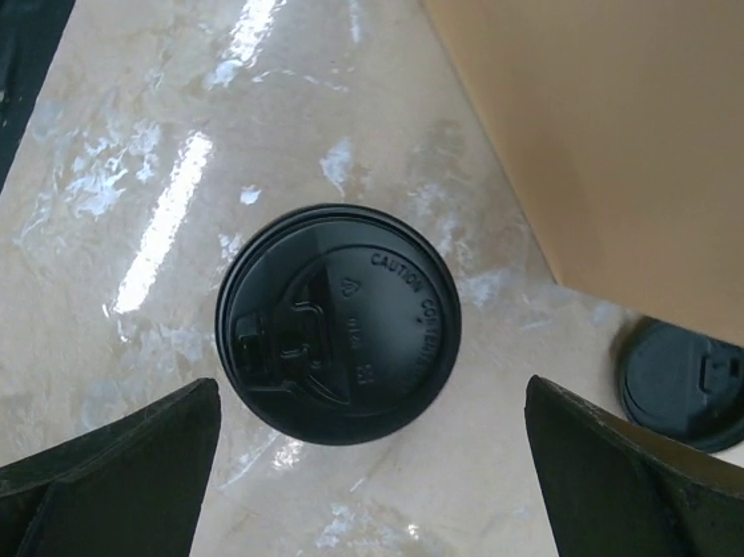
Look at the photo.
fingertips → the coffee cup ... 4.2 cm.
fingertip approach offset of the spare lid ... 8.7 cm.
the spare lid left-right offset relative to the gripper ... 19.2 cm to the right.
